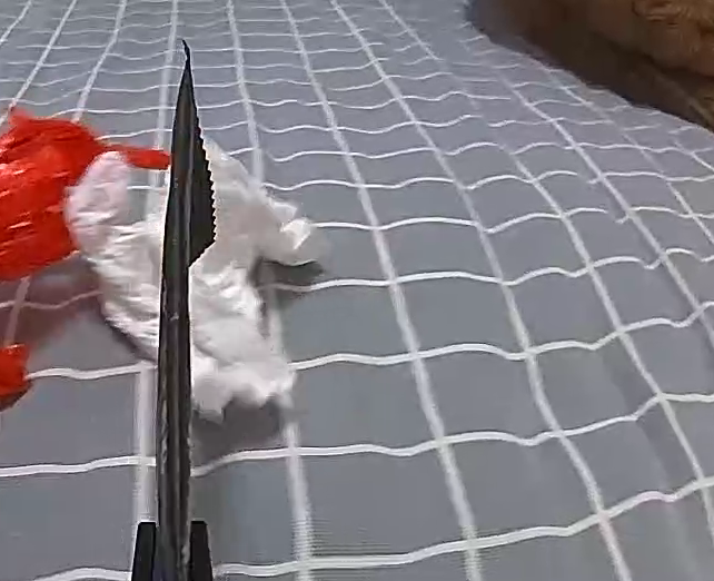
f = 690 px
From the camera's point of view, which is nearer: pixel column 654, row 483 or pixel column 487, row 279?
[A] pixel column 654, row 483
[B] pixel column 487, row 279
A
In this image, is the grid-pattern bedsheet seen at column 549, row 433 over 9.6 cm away from the camera?
[A] Yes
[B] No
A
How far are the grid-pattern bedsheet seen at column 549, row 433 and pixel column 512, row 560 from each other?
[A] 7.9 cm
[B] 5.3 cm
[C] 11.8 cm
[D] 3.5 cm
B
Does pixel column 670, row 198 fall at a range of less than 16 cm from the camera?
[A] Yes
[B] No
B
Which is more close to camera, pixel column 457, row 68 or pixel column 512, row 560?
[A] pixel column 457, row 68
[B] pixel column 512, row 560
B
Is the gap between the camera and pixel column 595, row 80 smaller than 20 cm?
[A] Yes
[B] No
B
Please report the distance between the lens and pixel column 389, row 370.
[A] 16.3 cm
[B] 7.8 cm
[C] 23.5 cm
[D] 11.3 cm
C
Could you tell me how far apart pixel column 457, row 68 and pixel column 487, row 279 really are?
[A] 26.9 cm
[B] 51.3 cm
[C] 186.2 cm
[D] 97.8 cm
A
